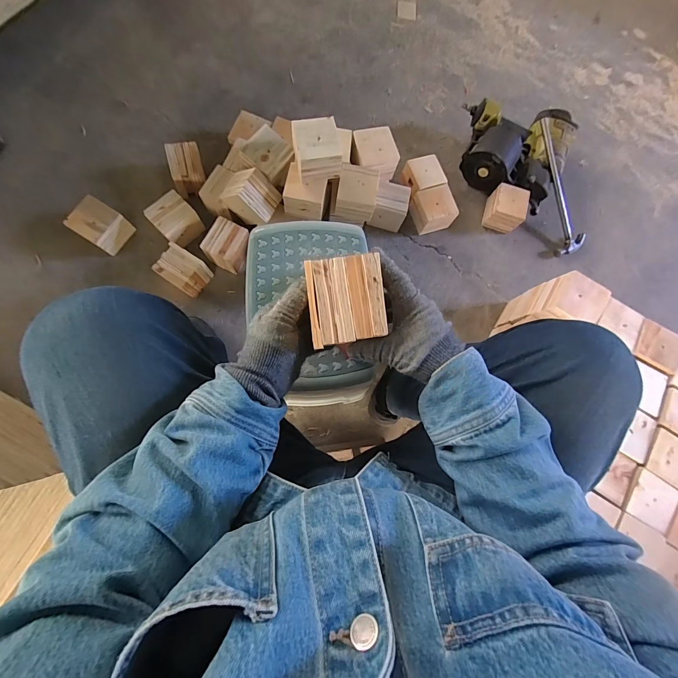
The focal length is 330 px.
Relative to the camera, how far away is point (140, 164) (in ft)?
3.06

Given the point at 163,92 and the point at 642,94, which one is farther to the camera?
the point at 642,94

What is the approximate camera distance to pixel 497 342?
48.8 cm

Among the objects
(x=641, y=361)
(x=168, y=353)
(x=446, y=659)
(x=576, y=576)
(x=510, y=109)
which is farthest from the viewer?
(x=510, y=109)

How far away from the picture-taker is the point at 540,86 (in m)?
1.08

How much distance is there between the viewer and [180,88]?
98.0 cm

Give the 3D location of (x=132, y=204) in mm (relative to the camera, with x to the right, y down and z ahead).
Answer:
(-576, -374, 917)

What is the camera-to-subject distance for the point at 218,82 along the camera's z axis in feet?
3.26

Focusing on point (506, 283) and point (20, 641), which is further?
point (506, 283)

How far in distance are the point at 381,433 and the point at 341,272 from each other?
581mm

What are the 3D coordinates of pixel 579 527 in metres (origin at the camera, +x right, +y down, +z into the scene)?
(0.210, 0.164, 0.288)

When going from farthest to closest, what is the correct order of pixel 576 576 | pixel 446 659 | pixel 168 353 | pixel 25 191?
pixel 25 191 > pixel 168 353 > pixel 576 576 > pixel 446 659

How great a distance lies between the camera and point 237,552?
0.727 ft

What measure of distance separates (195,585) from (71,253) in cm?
104.4

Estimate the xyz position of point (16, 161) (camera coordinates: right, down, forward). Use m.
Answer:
(-0.918, -0.506, 0.938)

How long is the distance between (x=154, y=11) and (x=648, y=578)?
1.62 meters

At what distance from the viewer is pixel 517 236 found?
0.97 m

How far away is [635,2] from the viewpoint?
115.8 cm

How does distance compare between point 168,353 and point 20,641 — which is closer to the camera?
point 20,641

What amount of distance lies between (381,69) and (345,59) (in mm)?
116

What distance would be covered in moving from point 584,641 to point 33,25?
1.73 metres

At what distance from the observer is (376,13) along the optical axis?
1090 millimetres

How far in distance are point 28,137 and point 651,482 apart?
1.75m
